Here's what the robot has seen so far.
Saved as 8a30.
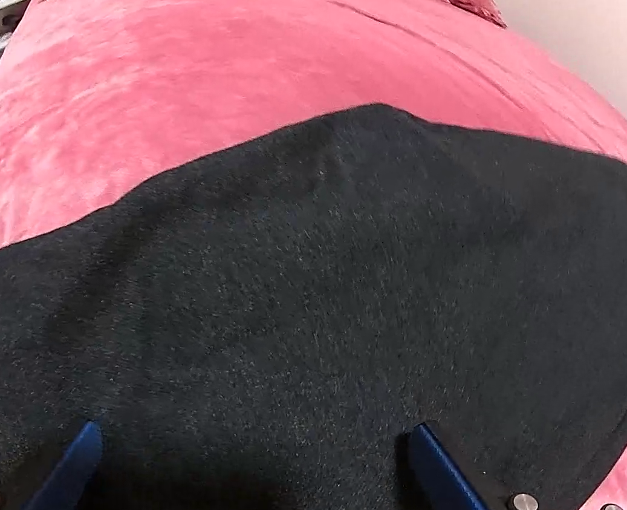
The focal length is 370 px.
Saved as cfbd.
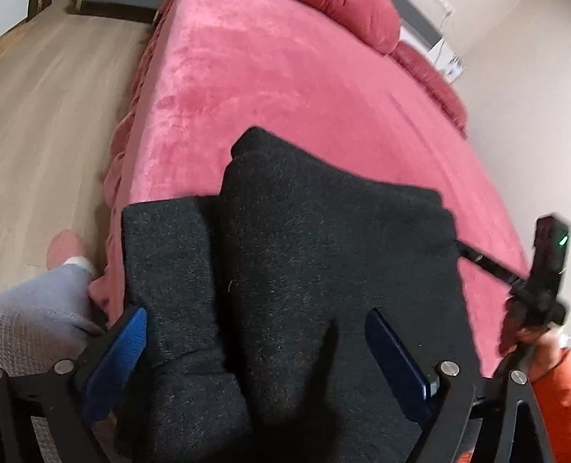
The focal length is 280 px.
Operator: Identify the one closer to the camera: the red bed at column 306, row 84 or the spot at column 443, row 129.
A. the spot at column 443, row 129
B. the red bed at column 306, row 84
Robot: B. the red bed at column 306, row 84
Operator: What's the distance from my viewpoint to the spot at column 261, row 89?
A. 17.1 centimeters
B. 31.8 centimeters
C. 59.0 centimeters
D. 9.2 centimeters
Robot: B. 31.8 centimeters
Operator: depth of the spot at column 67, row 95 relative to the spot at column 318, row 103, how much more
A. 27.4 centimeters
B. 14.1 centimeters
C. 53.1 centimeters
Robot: A. 27.4 centimeters
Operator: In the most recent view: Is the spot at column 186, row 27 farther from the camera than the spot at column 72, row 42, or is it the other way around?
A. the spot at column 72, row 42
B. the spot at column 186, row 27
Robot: A. the spot at column 72, row 42
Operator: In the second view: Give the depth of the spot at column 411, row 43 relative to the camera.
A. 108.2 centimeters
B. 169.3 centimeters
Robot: B. 169.3 centimeters
